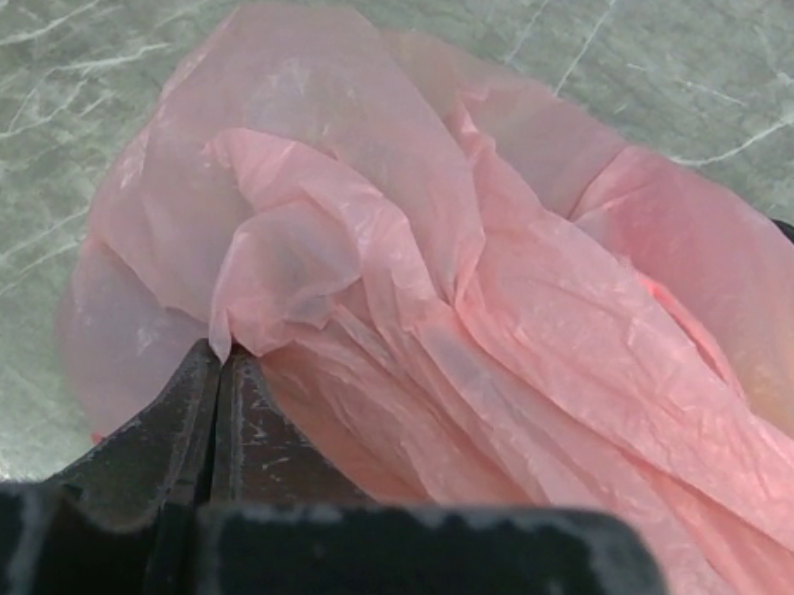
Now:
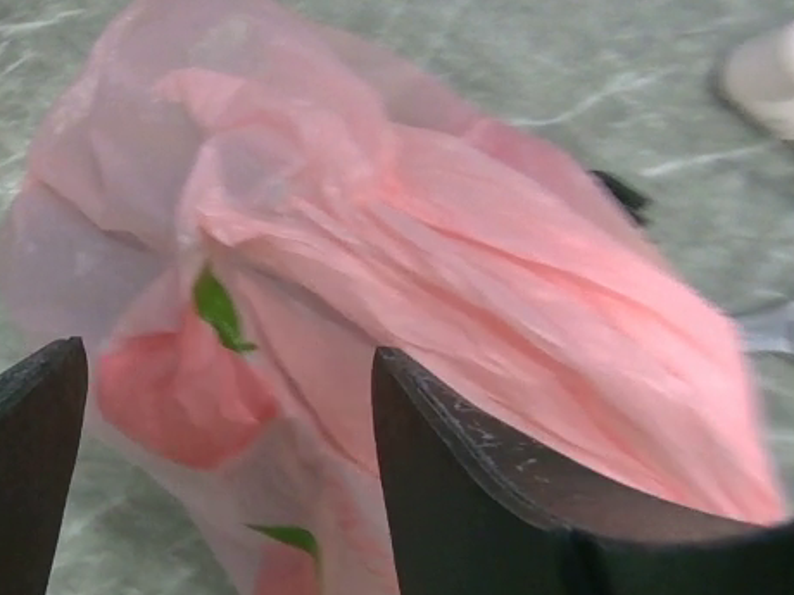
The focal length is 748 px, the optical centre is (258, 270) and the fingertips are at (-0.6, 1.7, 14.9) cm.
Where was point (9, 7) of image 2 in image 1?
[88, 43]
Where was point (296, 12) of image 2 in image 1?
[402, 43]
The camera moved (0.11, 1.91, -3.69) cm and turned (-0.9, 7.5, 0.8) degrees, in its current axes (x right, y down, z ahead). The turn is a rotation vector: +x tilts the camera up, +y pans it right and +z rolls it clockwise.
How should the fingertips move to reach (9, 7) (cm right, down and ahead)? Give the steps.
Same point in image 1: (88, 43)
Lens distortion: small
Without the rotation = (88, 43) rotated by (0.9, -7.5, -0.8) degrees = (-23, 24)
Shift in x = -23 − 9 = -32 px
Pixels from centre = -23 − 258 = -281 px
Depth = (focal length × move right − pixels from centre × move ahead) ÷ shift = (748 × 0.11 − (-281) × (-3.69)) ÷ (-32) = (82.28 − 1036.89) ÷ (-32) = -954.61 ÷ (-32) = 29.8 cm
Right of the camera = (x − centre x) × depth ÷ focal length = (9 − 258) × 29.8 ÷ 748 = -9.9 cm
Down from the camera = (y − centre y) × depth ÷ focal length = (7 − 270) × 29.8 ÷ 748 = -10.5 cm
Offset = (right, down, depth) − fingertips = (-9.9, -10.5, 29.8) − (-0.6, 1.7, 14.9) = (-9.3, -12.2, 14.9) cm
Would closing now pinch that exact spot? no
